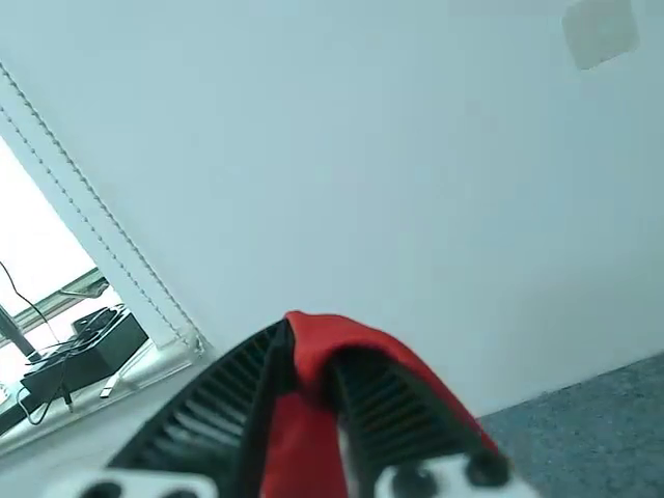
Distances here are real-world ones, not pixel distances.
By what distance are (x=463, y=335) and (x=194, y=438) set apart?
0.504m

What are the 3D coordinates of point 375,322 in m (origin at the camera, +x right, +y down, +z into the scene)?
(0.052, 0.084, 0.548)

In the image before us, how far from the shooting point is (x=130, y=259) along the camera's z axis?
1.682 feet

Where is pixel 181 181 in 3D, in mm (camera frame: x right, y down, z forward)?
(-156, -72, 491)

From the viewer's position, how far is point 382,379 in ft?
0.342

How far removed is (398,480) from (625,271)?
1.740ft

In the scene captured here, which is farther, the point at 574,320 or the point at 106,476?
the point at 574,320

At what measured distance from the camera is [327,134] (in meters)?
0.468

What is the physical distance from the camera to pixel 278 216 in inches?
19.70

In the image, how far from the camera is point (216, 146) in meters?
0.478

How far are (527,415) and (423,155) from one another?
13.62 inches

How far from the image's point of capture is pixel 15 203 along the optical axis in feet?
2.268

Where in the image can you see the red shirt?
[301,435]

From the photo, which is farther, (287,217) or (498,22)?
(287,217)

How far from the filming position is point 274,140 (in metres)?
0.473

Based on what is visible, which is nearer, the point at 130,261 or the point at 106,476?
the point at 106,476

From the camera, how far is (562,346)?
54.9cm

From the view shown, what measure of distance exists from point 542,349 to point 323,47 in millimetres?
415
